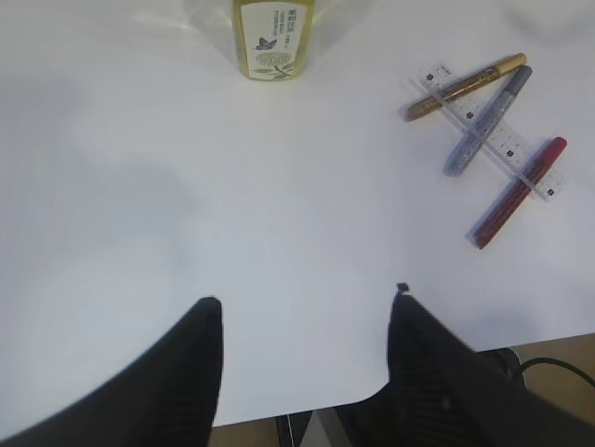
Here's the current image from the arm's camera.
1. Is the camera more than 300 millimeters away from the point at x=244, y=131? Return a boolean.
true
2. Depth estimate for the point at x=391, y=205, please. Tell me briefly.
About 417 millimeters from the camera.
3. Which would the camera see as farther away: the point at x=155, y=36 or the point at x=152, y=350? Tell me briefly.
Probably the point at x=155, y=36.
4. Determine whether the point at x=467, y=390 is located at a distance greater than 120 millimeters from the camera. Return a boolean.
false
5. Distance from camera to the point at x=438, y=22: does it exceed 210 millimeters? Return a boolean.
true
6. Give me the depth of the point at x=115, y=402. Tell me briefly.
Maybe 73 millimeters.
7. how far the point at x=467, y=390 from the point at x=438, y=22
Answer in a sentence.
That's roughly 436 millimeters.
